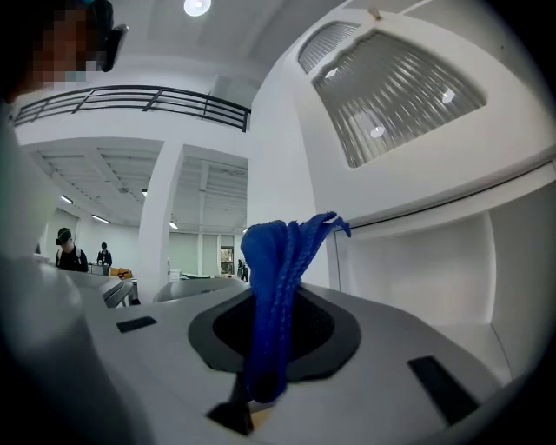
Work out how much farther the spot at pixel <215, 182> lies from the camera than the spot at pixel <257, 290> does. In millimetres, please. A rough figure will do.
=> around 2051 mm
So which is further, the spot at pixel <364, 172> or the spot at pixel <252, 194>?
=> the spot at pixel <252, 194>
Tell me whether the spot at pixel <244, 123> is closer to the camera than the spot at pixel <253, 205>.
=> no
